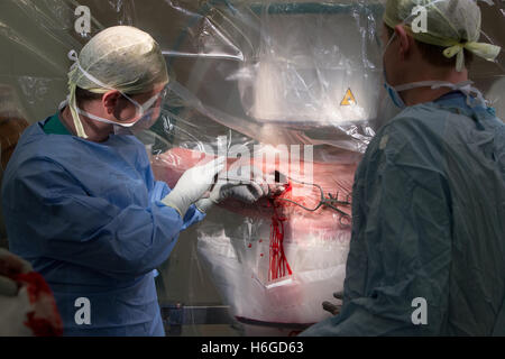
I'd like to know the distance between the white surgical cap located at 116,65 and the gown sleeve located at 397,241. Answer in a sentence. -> The gown sleeve located at 397,241 lies at a distance from the white surgical cap located at 116,65 of about 0.70 m.
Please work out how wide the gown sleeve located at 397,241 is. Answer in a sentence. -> The width of the gown sleeve located at 397,241 is 0.18 m.
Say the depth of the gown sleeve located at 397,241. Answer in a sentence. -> The distance from the camera to the gown sleeve located at 397,241 comes out to 1.25 m.
